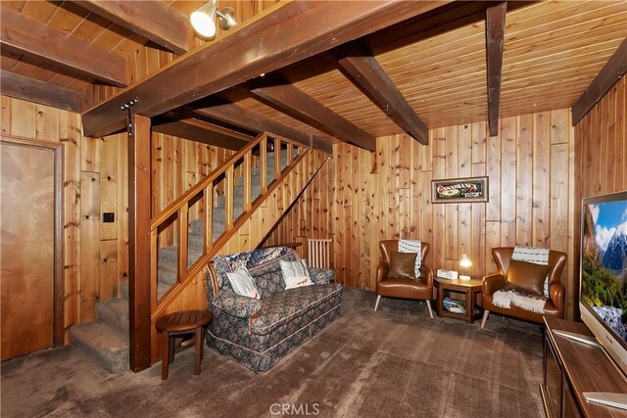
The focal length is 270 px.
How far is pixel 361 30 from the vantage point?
1253mm

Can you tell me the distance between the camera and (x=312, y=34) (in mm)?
1300

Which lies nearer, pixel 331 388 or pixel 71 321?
pixel 331 388

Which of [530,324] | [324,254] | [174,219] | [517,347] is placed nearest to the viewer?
[517,347]

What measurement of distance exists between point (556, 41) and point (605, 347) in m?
1.92

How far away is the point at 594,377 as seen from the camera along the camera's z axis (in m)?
1.34

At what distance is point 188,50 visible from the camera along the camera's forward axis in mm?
1810

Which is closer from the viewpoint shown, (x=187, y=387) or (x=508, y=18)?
(x=508, y=18)

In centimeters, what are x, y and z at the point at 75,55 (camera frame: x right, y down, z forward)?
(-168, -109, 192)

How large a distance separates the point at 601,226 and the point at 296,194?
3.14m

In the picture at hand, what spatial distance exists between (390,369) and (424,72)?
8.31ft

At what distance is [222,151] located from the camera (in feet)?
15.1

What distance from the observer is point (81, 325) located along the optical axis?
2.80m

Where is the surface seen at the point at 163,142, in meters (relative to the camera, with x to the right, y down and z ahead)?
(-2.07, -0.92, 3.72)

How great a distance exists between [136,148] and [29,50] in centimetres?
82

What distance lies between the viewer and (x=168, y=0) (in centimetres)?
160

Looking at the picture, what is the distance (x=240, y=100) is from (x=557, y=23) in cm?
262

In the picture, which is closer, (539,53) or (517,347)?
(539,53)

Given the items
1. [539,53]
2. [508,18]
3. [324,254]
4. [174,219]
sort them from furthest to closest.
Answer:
[324,254] → [174,219] → [539,53] → [508,18]

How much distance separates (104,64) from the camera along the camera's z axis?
2.08 metres

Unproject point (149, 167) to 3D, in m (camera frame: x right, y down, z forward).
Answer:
(-1.46, -0.37, 2.40)

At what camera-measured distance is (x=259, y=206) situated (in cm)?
335

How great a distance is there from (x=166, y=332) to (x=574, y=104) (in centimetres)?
467
